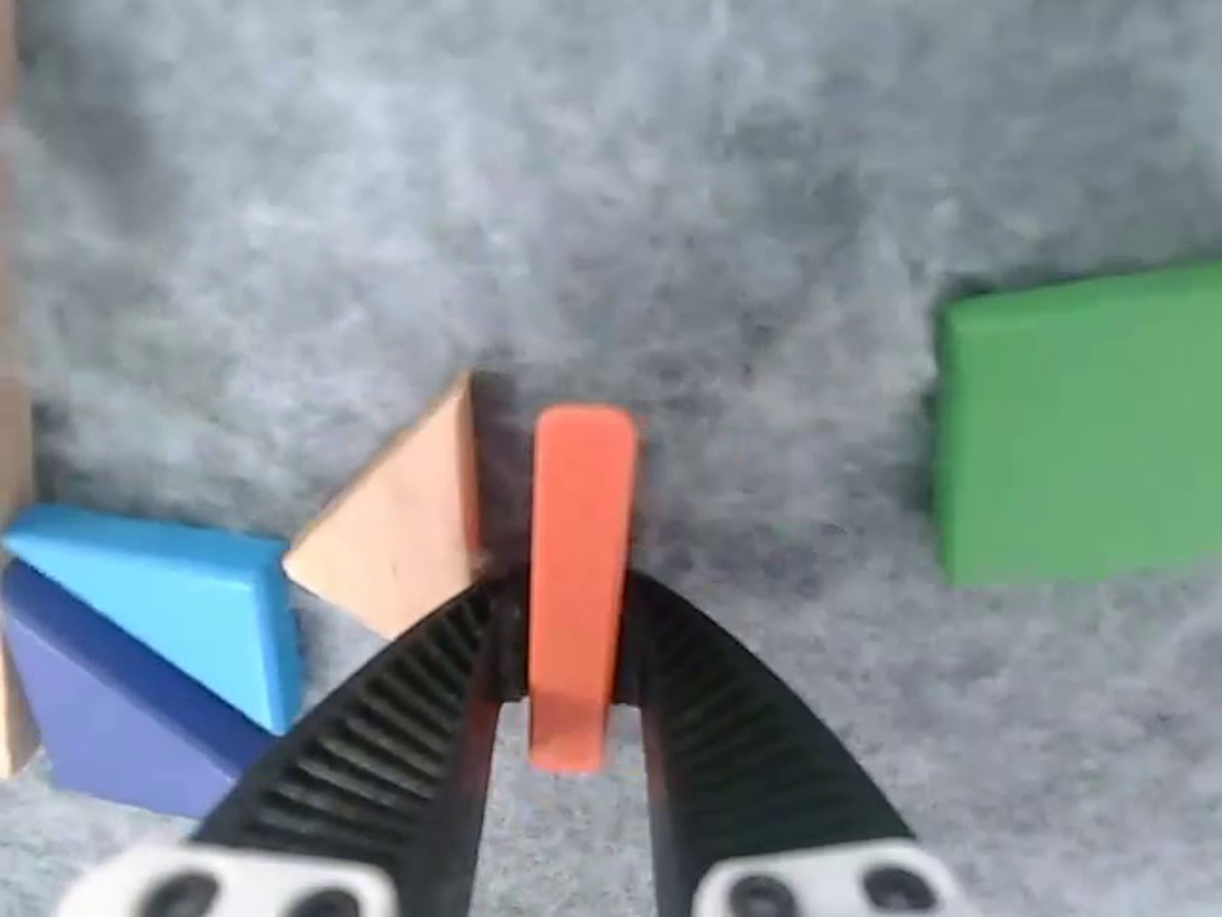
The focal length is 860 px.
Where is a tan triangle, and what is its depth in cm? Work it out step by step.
Pixel: (398, 537)
Endpoints: (370, 465), (479, 574)
Apparent size = sqrt((479 - 370)^2 + (574 - 465)^2) = 154 px
True size: about 2.0 cm
Distance = focal length * true size / apparent size = 860 * 2.0 / 154 = 11.2 cm
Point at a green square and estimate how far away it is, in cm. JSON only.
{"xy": [1079, 423], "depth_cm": 9.4}
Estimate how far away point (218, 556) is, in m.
0.115
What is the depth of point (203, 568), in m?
0.114
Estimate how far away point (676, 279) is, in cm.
9.7
